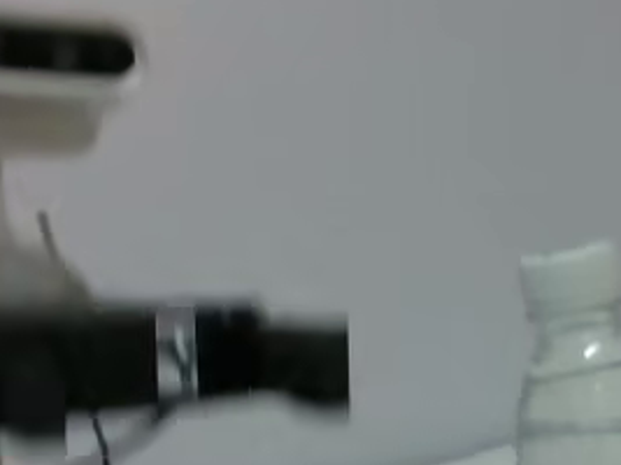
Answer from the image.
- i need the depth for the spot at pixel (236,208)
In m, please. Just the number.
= 0.887
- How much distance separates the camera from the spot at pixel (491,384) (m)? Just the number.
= 0.928
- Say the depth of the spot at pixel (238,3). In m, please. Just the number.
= 0.880
